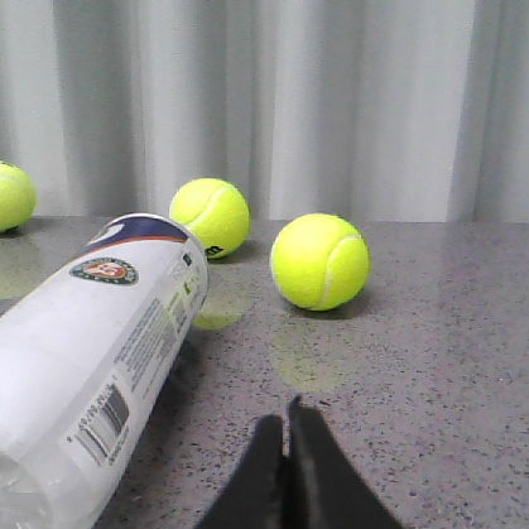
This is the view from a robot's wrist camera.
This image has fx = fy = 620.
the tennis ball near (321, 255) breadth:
66 mm
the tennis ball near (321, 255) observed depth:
399 mm
